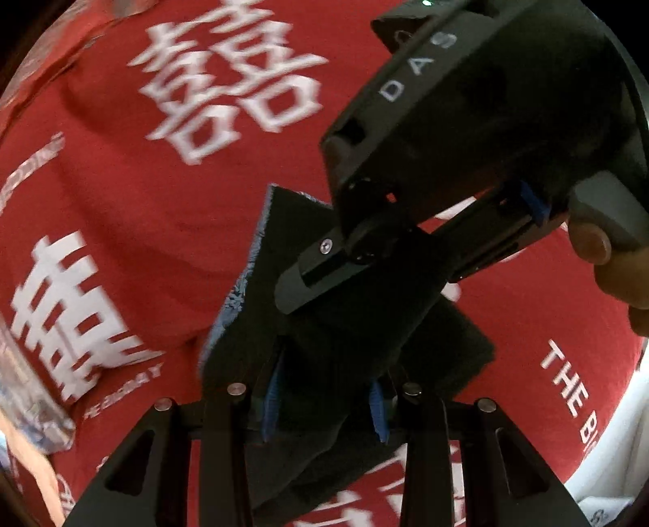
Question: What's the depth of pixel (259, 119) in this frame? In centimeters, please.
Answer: 27.4

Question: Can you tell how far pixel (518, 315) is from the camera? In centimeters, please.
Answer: 25.4

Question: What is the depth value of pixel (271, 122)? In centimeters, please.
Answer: 28.0

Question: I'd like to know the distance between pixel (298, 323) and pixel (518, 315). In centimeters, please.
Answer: 30.3

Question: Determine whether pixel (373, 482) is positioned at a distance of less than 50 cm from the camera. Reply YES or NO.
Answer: YES

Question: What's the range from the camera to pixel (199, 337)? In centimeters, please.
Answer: 40.2

